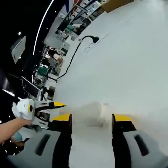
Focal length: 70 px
Find the depth of point (57, 40).
A: 12204 millimetres B: 5289 millimetres C: 8034 millimetres D: 18539 millimetres

B

Find the depth of the cutlery case at (91, 112).
A: 386 millimetres B: 202 millimetres

B

Find the depth of point (96, 114).
A: 186 millimetres B: 98 millimetres

A

